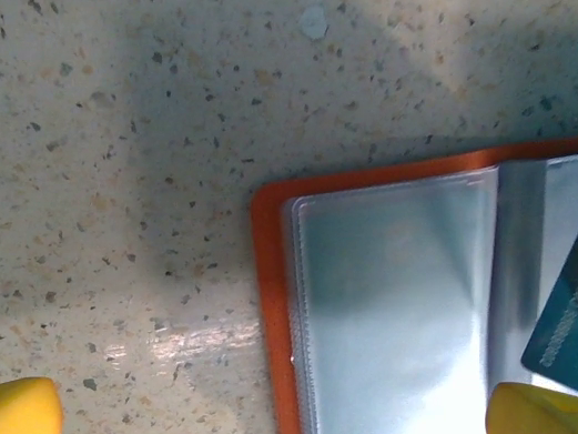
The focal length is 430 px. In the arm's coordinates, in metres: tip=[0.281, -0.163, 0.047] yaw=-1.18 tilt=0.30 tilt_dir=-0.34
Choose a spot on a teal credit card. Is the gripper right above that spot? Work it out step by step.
Teal credit card: pixel (573, 349)
Going straight down, the gripper lands at: (247, 329)
Gap right in the picture ~ 0.080 m
Gap up in the picture ~ 0.003 m
Picture right, in the arm's axes = (cos(yaw), sin(yaw)) = (cos(-1.18), sin(-1.18)) = (0.381, -0.925)
Picture up, in the arm's axes = (-sin(yaw), cos(yaw)) = (0.925, 0.381)
Move = gap right * picture right + gap up * picture up = 0.080 * (0.381, -0.925) + 0.003 * (0.925, 0.381) = (0.033, -0.073) m
Goal = tip + move = (0.281, -0.163) + (0.033, -0.073) = (0.314, -0.236) m
Length of the move = sqrt(0.033**2 + (-0.073)**2) = 0.080 m
Lined up (within 0.02 m)? 0.080 >= 0.02, so no
